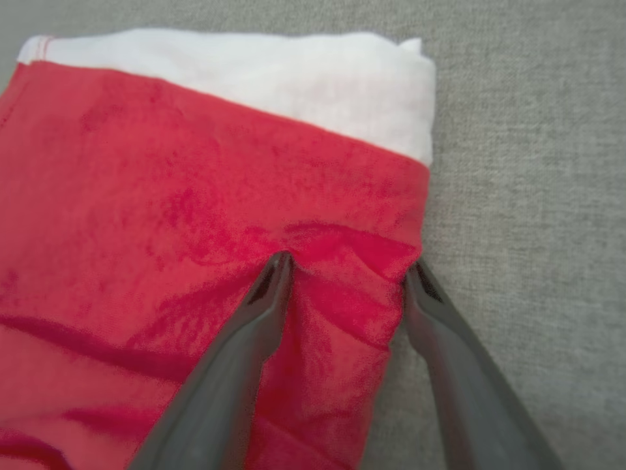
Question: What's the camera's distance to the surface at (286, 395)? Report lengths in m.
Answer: It's about 0.097 m away.

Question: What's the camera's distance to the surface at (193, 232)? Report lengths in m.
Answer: It's about 0.124 m away.

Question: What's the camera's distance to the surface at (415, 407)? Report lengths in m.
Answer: It's about 0.087 m away.

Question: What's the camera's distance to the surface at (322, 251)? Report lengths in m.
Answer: It's about 0.103 m away.

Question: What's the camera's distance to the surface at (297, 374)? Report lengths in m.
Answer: It's about 0.097 m away.

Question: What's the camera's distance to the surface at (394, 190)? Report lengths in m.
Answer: It's about 0.096 m away.

